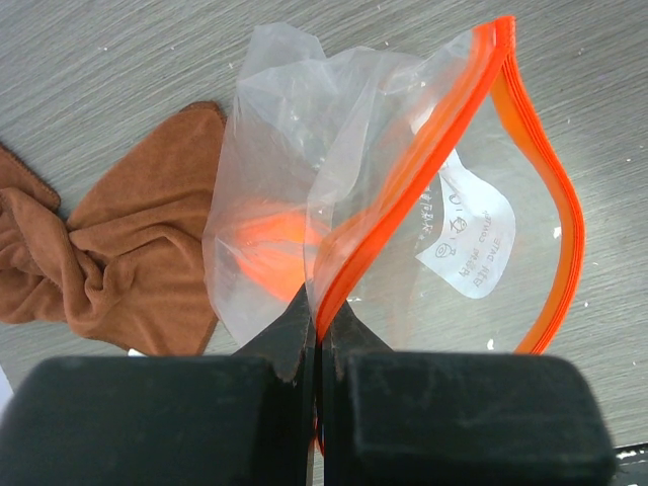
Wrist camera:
Can you tell me whether pixel column 587, row 150 or pixel column 125, row 70 is closer to the camera?
(A) pixel column 587, row 150 (B) pixel column 125, row 70

(A) pixel column 587, row 150

Pixel column 212, row 425 further away than pixel column 153, row 47?
(A) No (B) Yes

(A) No

How far is pixel column 443, row 226 from me, looking through this camera?
(A) 99.2 centimetres (B) 31.8 centimetres (C) 56.1 centimetres (D) 18.0 centimetres

(B) 31.8 centimetres

How far is pixel column 179, row 265 from me, looking through this camera?
(A) 37.0 centimetres (B) 55.5 centimetres

(A) 37.0 centimetres

From this vantage point, how far off is pixel column 196, row 256?
(A) 18.8 centimetres (B) 36.2 centimetres

(B) 36.2 centimetres

Length of the straight line joining pixel column 212, row 425 and pixel column 443, row 226?
(A) 30.6 centimetres (B) 15.9 centimetres

(A) 30.6 centimetres

